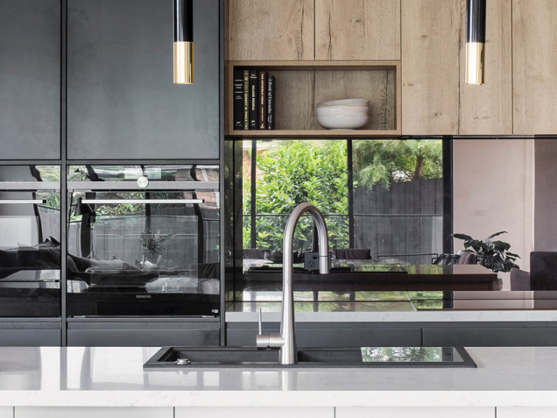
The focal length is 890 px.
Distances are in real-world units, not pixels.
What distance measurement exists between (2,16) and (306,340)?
65.6 inches

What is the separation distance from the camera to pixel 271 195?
3821mm

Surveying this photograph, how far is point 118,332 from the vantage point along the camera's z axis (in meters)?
3.46

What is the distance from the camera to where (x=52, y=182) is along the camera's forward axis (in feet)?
11.3

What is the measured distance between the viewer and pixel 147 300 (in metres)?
3.46

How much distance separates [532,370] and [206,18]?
188cm

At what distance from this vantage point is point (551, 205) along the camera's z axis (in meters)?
3.69

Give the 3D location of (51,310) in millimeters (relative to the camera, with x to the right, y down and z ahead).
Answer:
(-861, 388, 3497)

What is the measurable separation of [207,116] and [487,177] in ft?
3.99

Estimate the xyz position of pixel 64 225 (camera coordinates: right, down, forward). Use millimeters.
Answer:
(-804, 62, 3458)

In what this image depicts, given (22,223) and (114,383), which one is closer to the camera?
(114,383)

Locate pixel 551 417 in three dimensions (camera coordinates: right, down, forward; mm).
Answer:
(611, 466, 1959)

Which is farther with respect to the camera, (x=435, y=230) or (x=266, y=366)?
(x=435, y=230)

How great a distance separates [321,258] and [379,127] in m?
1.65

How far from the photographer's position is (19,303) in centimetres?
351

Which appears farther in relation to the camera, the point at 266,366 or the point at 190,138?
the point at 190,138

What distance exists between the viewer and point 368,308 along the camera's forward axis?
3.45m

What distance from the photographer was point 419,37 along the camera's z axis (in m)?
3.51

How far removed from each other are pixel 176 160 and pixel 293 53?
0.65 meters

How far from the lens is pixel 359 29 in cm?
354

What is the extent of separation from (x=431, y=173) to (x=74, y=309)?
5.07 feet
